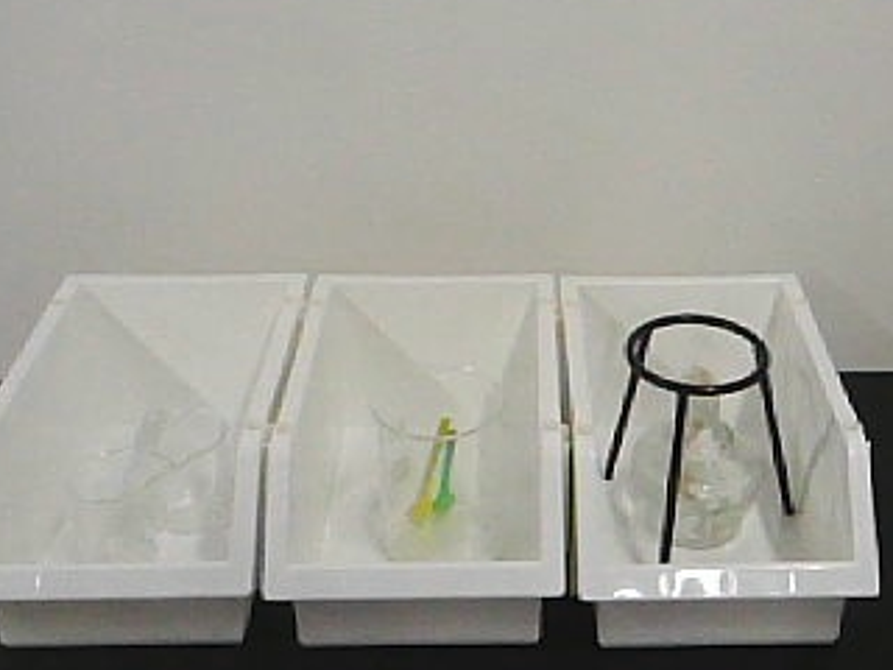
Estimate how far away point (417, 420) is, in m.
0.906
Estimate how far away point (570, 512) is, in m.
0.718
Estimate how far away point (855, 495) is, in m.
0.721
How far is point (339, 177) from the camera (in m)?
0.923
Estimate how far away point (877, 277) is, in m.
0.959
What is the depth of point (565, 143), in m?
0.917
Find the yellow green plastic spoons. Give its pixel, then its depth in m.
(436, 495), 0.821 m
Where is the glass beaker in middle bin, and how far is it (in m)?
(411, 420), 0.906 m
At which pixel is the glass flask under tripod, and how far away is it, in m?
(693, 484), 0.810 m
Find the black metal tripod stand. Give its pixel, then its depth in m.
(637, 344), 0.889 m
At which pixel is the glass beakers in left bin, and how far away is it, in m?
(160, 492), 0.833 m
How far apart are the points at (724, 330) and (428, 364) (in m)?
0.194
